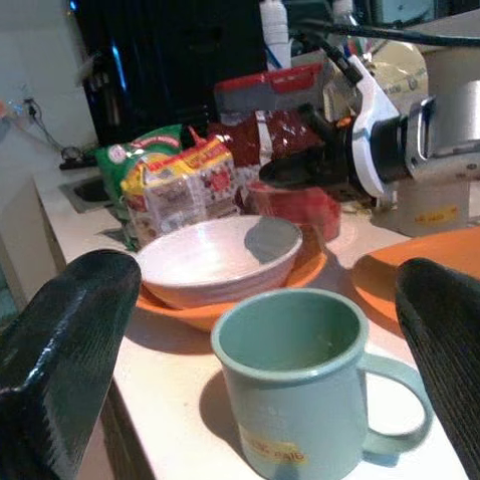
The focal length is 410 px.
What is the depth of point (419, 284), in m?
0.090
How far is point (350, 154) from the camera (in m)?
0.303
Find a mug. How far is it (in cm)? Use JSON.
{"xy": [303, 390], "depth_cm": 19.9}
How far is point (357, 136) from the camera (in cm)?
29.8
